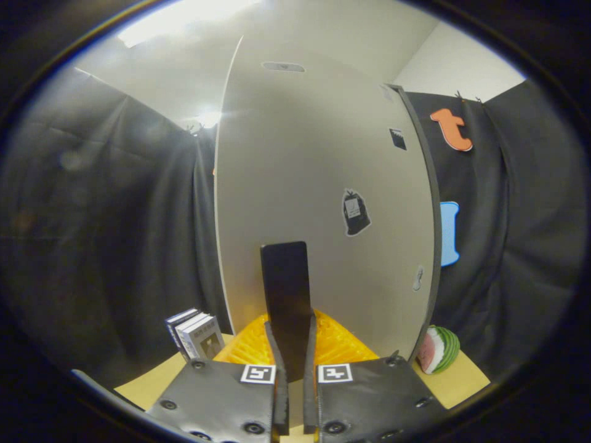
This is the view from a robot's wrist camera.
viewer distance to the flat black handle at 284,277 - 11.5 centimetres
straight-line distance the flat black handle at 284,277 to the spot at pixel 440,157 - 94.6 centimetres
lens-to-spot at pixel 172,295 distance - 77.8 centimetres
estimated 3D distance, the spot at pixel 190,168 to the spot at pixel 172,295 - 75.2 centimetres
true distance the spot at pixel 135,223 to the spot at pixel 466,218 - 141.8 centimetres
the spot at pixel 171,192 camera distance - 83.6 centimetres
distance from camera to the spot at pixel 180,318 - 54.4 centimetres
